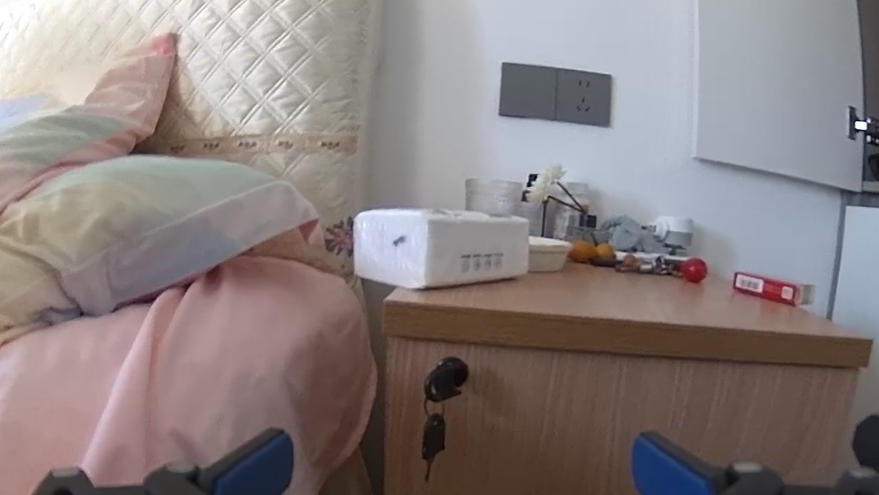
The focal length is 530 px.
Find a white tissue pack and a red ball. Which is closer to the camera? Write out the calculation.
White tissue pack: at (407, 247), depth ~ 39.9 cm
Red ball: at (692, 270), depth ~ 57.8 cm
Depths: 39.9 < 57.8
Closer to the camera: white tissue pack
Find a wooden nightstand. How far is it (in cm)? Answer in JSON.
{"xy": [581, 356], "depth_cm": 36.7}
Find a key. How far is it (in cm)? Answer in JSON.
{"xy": [435, 424], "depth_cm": 35.6}
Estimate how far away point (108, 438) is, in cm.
18.9
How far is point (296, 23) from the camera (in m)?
0.604
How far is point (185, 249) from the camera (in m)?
0.376
